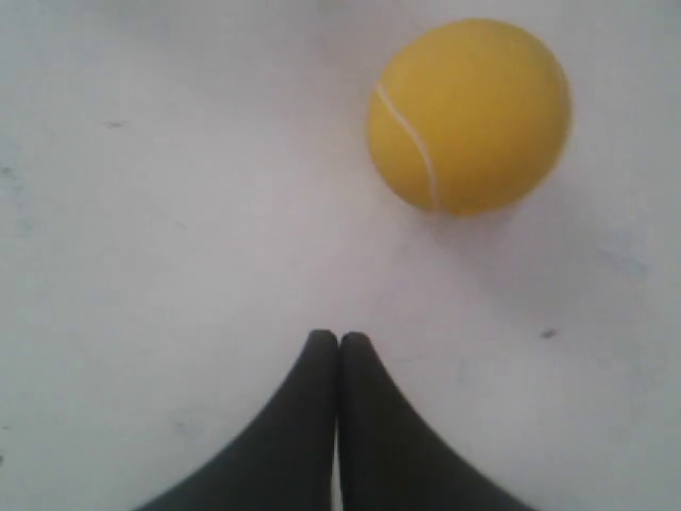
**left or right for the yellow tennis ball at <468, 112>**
right

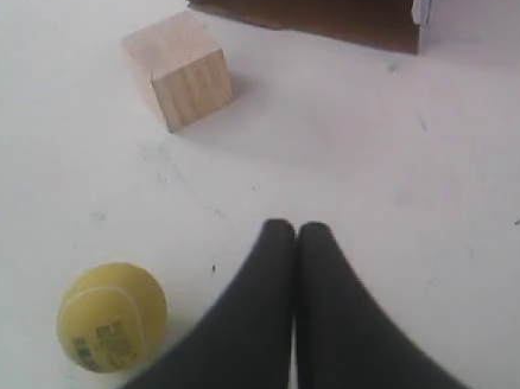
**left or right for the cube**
left

